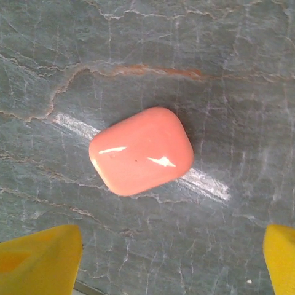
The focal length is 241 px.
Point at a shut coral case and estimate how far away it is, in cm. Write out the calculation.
Location: (141, 151)
Edges: (99, 174), (185, 132)
Size in pixels = sqrt((185 - 99)**2 + (174 - 132)**2) = 96 px
True size ~ 5.8 cm
Depth = focal length * true size / size in pixels = 241 * 5.8 / 96 = 14.6 cm
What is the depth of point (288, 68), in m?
0.130
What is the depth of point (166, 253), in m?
0.179
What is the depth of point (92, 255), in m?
0.191
